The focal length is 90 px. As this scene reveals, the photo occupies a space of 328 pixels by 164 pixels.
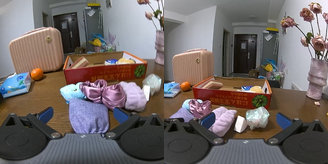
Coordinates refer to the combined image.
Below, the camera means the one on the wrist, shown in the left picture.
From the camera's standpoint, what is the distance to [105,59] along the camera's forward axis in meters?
0.52

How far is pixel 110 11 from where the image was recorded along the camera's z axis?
1.65 metres

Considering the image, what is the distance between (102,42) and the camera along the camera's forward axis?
215.1cm

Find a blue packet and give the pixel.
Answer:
(110, 61)

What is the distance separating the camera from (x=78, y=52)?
4049 millimetres

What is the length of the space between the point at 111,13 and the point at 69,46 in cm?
309.0

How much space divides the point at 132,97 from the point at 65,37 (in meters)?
4.67

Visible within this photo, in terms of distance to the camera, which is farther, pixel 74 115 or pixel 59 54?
pixel 59 54

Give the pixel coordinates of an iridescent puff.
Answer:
(152,82)

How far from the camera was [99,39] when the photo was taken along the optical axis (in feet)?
7.83

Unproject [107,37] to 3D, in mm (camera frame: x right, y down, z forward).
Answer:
(694, -1208, 2318)

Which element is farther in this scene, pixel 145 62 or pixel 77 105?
pixel 145 62

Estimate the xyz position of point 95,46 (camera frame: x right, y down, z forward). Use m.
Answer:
(0.384, -1.041, 2.606)

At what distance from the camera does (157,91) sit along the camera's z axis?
22.1 centimetres

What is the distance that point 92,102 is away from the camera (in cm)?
22.0

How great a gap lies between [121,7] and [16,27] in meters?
2.72

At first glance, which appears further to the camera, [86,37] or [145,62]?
[86,37]

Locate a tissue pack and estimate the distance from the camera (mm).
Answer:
(14, 84), 302 mm

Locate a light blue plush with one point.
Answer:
(71, 91)

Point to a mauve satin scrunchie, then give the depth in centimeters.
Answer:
(103, 94), 20.2 centimeters

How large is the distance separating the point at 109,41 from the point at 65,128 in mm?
2380

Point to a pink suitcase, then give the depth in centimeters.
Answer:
[36,49], 41.3 centimeters

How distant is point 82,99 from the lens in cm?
23.7
